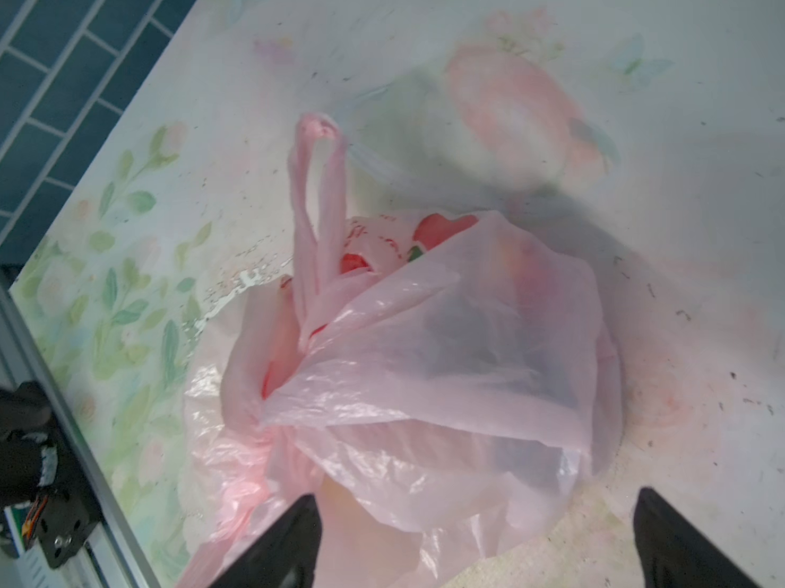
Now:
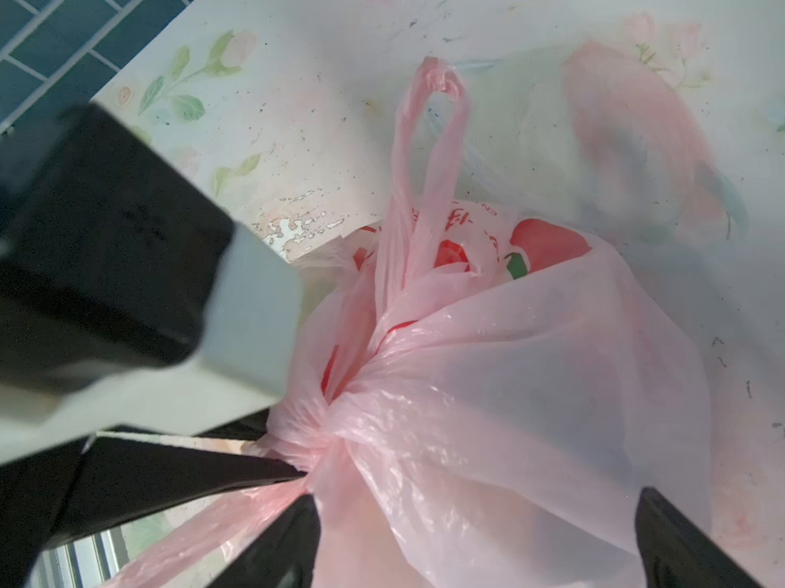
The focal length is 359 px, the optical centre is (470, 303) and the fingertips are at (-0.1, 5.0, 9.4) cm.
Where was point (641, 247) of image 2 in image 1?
[539, 202]
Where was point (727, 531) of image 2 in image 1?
[661, 412]
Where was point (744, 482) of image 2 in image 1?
[665, 368]
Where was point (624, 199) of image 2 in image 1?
[517, 166]
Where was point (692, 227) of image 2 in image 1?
[577, 173]
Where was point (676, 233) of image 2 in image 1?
[565, 181]
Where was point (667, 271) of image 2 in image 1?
[564, 215]
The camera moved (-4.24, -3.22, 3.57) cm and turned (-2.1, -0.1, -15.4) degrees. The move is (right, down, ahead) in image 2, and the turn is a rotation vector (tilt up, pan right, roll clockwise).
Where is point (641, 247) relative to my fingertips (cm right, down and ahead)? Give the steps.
Same point in image 1: (539, 202)
Lens distortion: small
Corrected for the turn = (539, 202) rotated by (2.1, 0.1, 15.4) degrees = (567, 210)
Shift in x = 567 − 641 = -74 px
Pixels from centre = 567 − 470 = 97 px
Depth = (focal length × move right − pixels from centre × move ahead) ÷ shift = (359 × (-4.24) − 97 × 3.57) ÷ (-74) = (-1522.16 − 346.29) ÷ (-74) = -1868.45 ÷ (-74) = 25.2 cm
Right of the camera ≈ 12.0 cm
Down from the camera ≈ -3.7 cm
From the fingertips = (right, down, depth) − fingertips = (12.0, -3.7, 25.2) − (-0.1, 5.0, 9.4) = (12.1, -8.7, 15.8) cm
Would closing now pinch that exact spot? no
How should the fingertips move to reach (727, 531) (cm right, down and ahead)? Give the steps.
Same point in image 1: (661, 412)
Lens distortion: small
Corrected for the turn = (661, 412) rotated by (2.1, 0.1, 15.4) degrees = (626, 444)
Shift in x = 626 − 727 = -101 px
Pixels from centre = 626 − 470 = 156 px
Depth = (focal length × move right − pixels from centre × move ahead) ÷ shift = (359 × (-4.24) − 156 × 3.57) ÷ (-101) = (-1522.16 − 556.92) ÷ (-101) = -2079.08 ÷ (-101) = 20.6 cm
Right of the camera ≈ 14.8 cm
Down from the camera ≈ 12.2 cm
From the fingertips = (right, down, depth) − fingertips = (14.8, 12.2, 20.6) − (-0.1, 5.0, 9.4) = (14.9, 7.2, 11.2) cm
Would closing now pinch that exact spot? no
